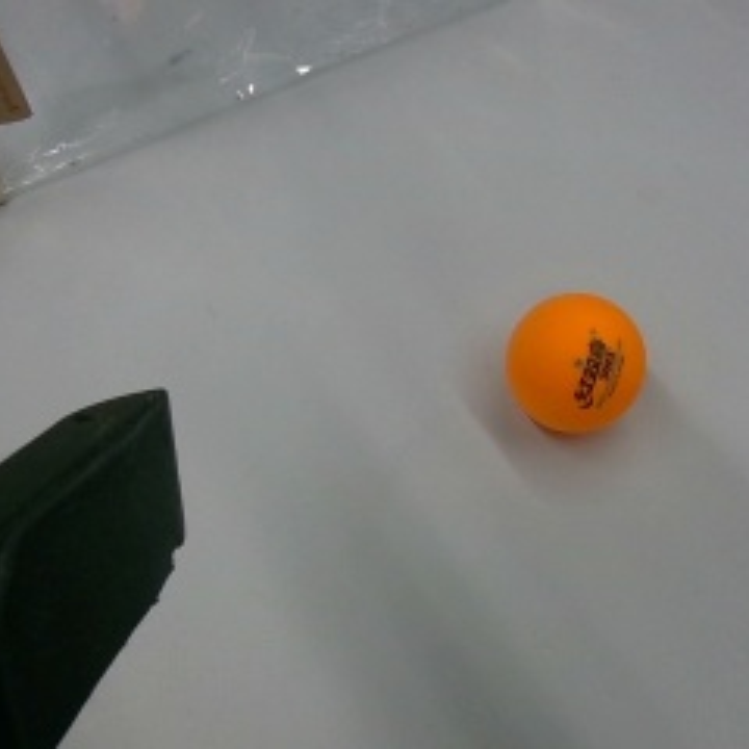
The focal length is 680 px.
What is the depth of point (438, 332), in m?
0.220
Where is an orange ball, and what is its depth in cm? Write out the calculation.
Position in the image: (575, 341)
Edge pixels: (575, 294), (575, 432)
Size in the image = 432 − 294 = 138 px
Actual size ≈ 3.8 cm
Depth = focal length × actual size ÷ size in the image = 680 × 3.8 ÷ 138 = 18.7 cm
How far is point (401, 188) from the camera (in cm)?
24.6
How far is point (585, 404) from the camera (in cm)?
18.0
